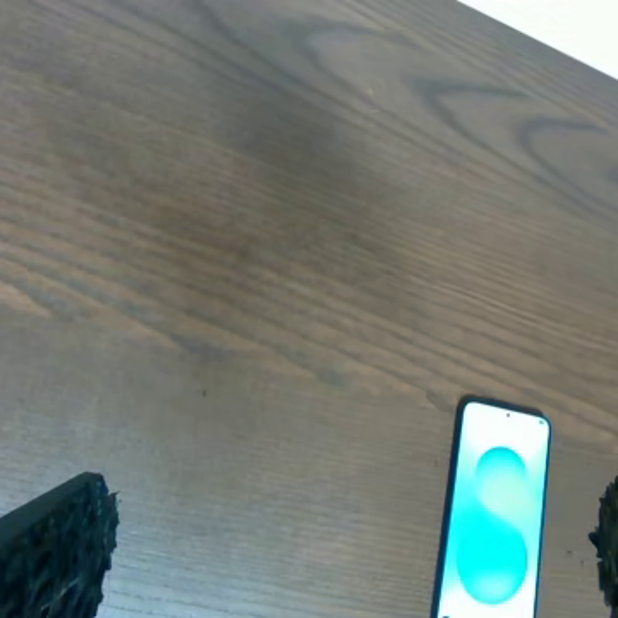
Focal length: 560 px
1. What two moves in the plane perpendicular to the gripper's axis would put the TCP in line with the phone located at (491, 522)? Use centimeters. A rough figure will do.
right by 9cm / down by 23cm
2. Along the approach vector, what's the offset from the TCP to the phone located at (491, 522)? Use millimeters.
207mm
